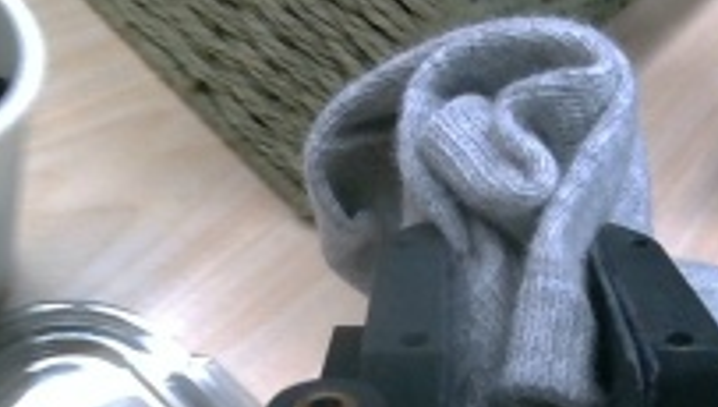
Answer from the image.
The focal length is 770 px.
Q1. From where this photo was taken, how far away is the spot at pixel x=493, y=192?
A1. 0.085 m.

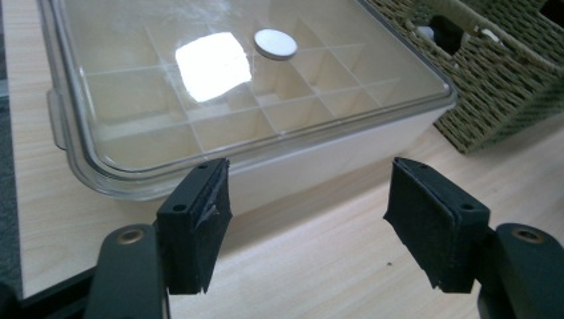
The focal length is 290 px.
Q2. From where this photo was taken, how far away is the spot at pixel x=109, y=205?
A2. 0.205 m.

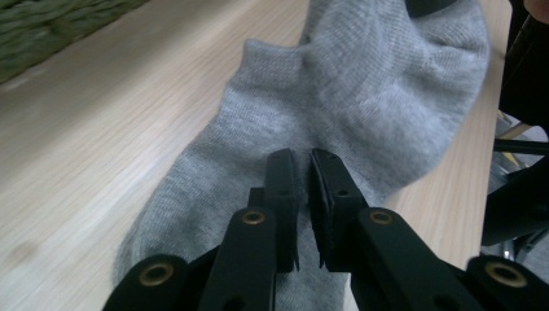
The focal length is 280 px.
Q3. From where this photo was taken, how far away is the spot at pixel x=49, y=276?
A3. 0.080 m.

